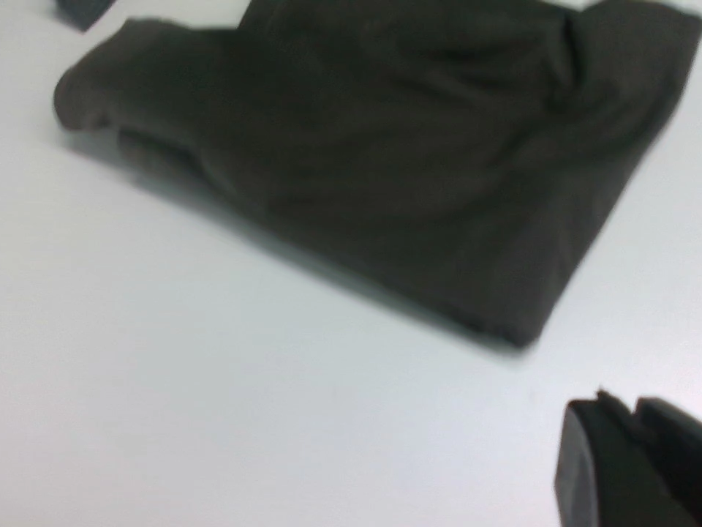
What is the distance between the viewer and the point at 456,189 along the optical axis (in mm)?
388

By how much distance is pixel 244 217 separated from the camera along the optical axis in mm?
444

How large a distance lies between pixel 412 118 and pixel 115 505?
29.4 cm

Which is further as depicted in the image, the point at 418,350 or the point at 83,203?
the point at 83,203

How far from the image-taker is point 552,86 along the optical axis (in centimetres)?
40.8

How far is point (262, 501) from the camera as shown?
0.369 metres

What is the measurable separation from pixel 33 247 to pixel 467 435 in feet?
1.070

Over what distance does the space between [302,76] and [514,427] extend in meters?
0.272

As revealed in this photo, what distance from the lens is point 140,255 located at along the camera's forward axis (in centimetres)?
45.2

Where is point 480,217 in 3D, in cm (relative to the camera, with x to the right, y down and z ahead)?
(7.3, -2.6, 37.2)

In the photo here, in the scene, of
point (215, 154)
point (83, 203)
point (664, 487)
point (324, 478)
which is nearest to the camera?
point (664, 487)

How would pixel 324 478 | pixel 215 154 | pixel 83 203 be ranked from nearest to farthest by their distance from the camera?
pixel 324 478 < pixel 215 154 < pixel 83 203

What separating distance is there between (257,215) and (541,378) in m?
0.197

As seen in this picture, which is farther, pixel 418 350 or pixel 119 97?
pixel 119 97

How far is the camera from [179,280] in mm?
438

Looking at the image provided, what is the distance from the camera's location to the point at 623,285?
375mm

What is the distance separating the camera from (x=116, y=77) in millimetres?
453

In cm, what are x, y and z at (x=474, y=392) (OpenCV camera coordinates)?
(6.9, 7.2, 36.8)

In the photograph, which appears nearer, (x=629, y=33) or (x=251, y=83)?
(x=629, y=33)

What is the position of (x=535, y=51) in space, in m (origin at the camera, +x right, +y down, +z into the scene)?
(0.116, -0.133, 0.417)

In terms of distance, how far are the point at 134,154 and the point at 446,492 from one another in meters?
0.309

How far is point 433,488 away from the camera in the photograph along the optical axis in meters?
0.352

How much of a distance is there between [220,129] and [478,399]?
0.231 m
